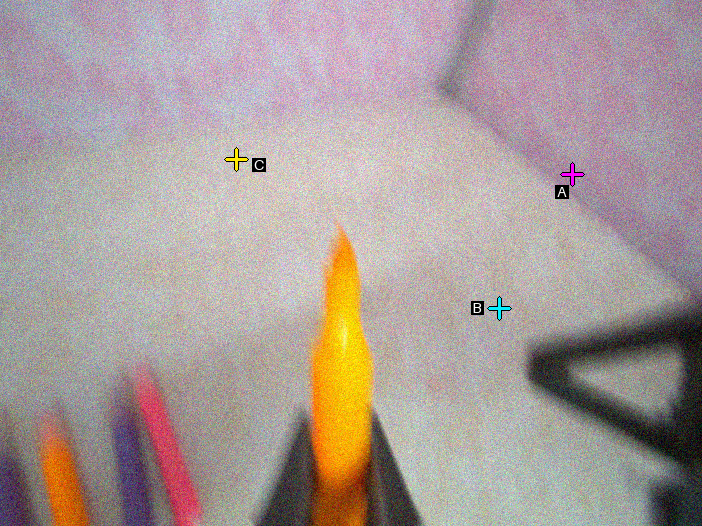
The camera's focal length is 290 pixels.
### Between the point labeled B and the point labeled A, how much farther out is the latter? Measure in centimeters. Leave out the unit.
21.6

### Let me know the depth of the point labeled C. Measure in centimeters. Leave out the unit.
42.2

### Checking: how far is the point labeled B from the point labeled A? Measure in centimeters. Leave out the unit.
38.5

